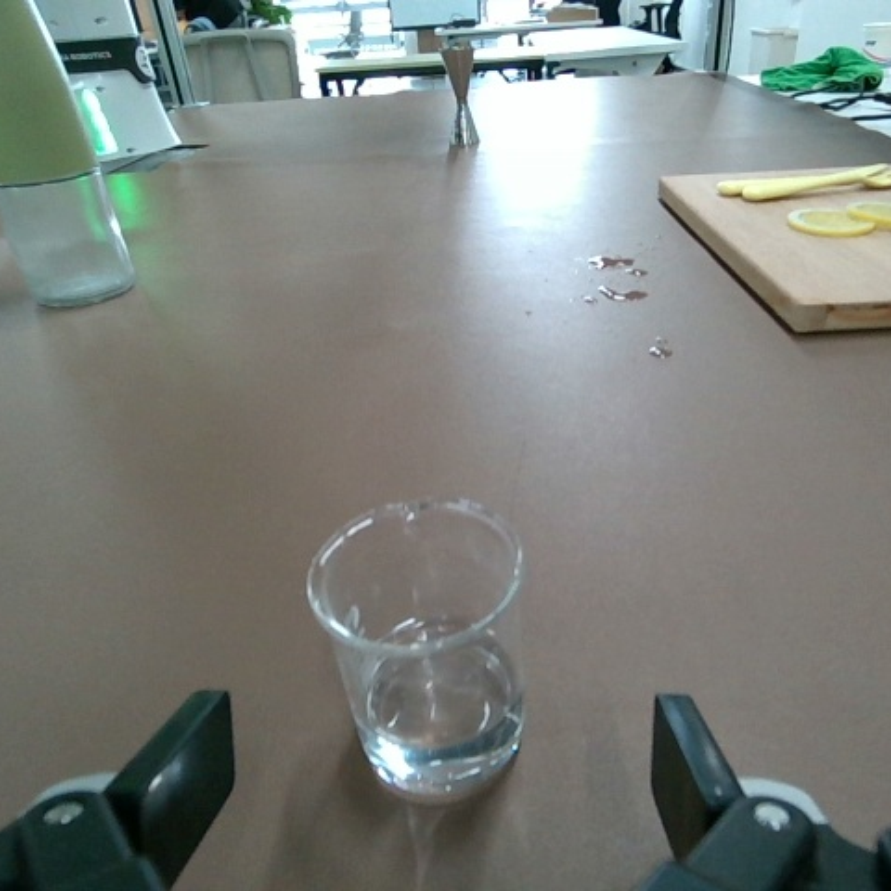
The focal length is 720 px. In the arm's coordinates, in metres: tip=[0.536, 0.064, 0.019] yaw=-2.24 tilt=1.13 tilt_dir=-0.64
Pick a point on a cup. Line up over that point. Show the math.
Cup: at (414, 585)
Going straight down, the gripper lands at: (459, 769)
Offset right in the picture ≈ -0.014 m
Offset up in the picture ≈ 0.054 m
Picture right, in the arm's axes = (cos(yaw), sin(yaw)) = (cos(-2.24), sin(-2.24)) = (-0.620, -0.784)
Picture up, in the arm's axes = (-sin(yaw), cos(yaw)) = (0.784, -0.620)
Move = offset right · picture right + offset up · picture up = -0.014 · (-0.620, -0.784) + 0.054 · (0.784, -0.620) = (0.051, -0.023) m
Goal = tip + move = (0.536, 0.064) + (0.051, -0.023) = (0.587, 0.041) m
Length of the move = √(0.051² + (-0.023)²) = 0.056 m
Lined up before moving (within 0.02 m)? 0.056 ≥ 0.02, so no
